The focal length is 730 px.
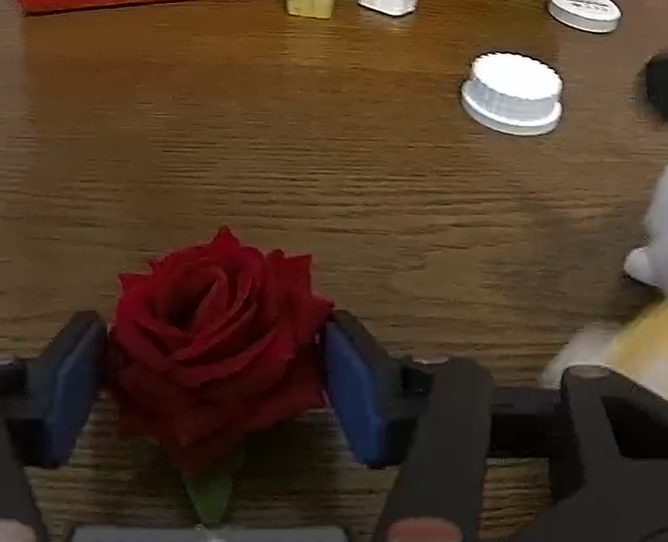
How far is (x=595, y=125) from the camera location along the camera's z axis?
28.6 centimetres

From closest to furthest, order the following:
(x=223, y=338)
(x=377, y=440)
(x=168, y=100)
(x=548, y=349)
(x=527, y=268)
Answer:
(x=377, y=440), (x=223, y=338), (x=548, y=349), (x=527, y=268), (x=168, y=100)

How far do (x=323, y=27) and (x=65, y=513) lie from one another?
0.825 feet

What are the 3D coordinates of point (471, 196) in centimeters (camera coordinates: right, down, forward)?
(4.7, -2.4, 24.4)

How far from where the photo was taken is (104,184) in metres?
0.231

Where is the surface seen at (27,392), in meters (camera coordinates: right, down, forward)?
(-0.043, 0.019, 0.098)

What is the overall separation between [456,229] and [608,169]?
0.077 m

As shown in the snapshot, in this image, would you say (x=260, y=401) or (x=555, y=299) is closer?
(x=260, y=401)

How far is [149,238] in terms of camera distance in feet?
0.703

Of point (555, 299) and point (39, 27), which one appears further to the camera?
point (39, 27)

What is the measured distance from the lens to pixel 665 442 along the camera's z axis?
0.286 feet

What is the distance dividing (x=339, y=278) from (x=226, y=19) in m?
0.173

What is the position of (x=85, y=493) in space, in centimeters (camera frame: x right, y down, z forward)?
(-5.3, 5.2, 15.2)

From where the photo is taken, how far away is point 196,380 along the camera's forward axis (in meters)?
0.129

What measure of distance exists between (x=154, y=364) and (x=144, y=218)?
101mm

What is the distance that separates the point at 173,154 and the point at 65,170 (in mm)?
38

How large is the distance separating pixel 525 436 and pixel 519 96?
190 millimetres

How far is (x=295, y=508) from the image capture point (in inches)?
6.19

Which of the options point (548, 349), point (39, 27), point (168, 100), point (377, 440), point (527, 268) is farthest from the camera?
point (39, 27)

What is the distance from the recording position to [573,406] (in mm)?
93

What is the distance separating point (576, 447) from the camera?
0.273 feet

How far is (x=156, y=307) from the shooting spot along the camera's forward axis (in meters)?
0.136

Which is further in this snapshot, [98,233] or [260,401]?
[98,233]
